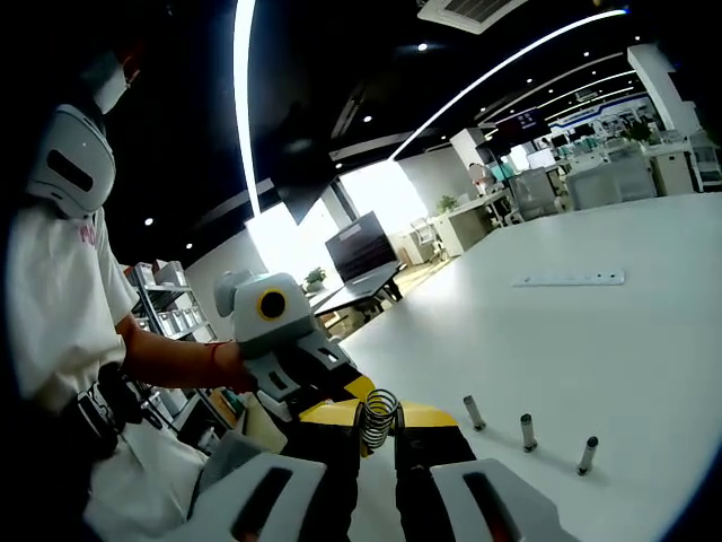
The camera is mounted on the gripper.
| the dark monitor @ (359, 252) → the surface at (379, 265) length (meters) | 0.11 |
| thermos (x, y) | thermos not found |
